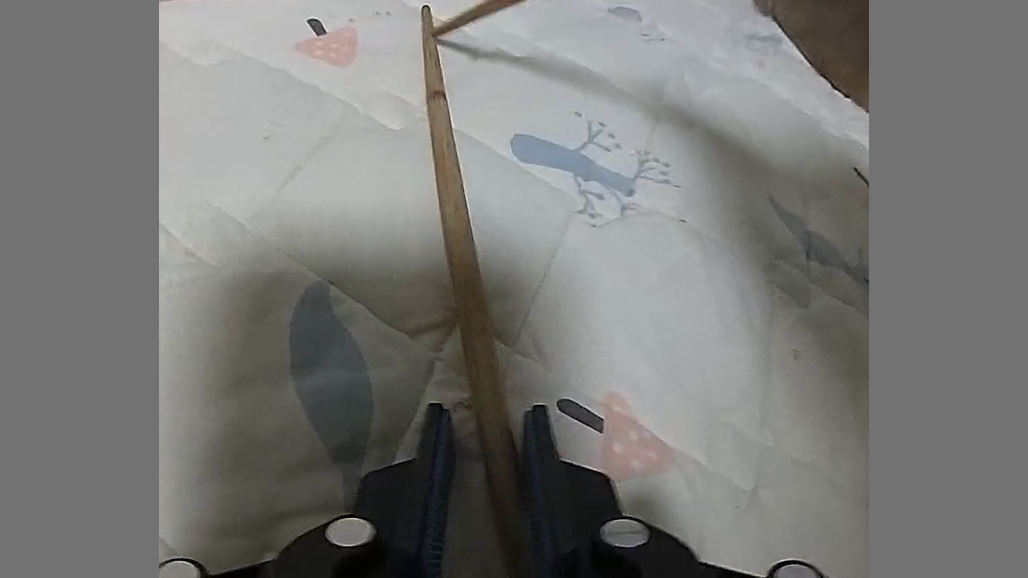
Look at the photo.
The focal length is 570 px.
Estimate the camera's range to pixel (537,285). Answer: 159 mm, roughly.
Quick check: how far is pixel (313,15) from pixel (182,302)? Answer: My estimate is 144 mm.
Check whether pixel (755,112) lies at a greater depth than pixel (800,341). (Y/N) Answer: Y
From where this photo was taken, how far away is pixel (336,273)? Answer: About 143 mm from the camera.
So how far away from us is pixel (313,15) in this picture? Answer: Estimated at 209 mm.
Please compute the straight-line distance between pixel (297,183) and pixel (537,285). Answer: They're about 76 mm apart.
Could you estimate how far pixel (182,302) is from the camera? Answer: About 126 mm from the camera.
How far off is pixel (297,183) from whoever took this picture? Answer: About 157 mm from the camera.
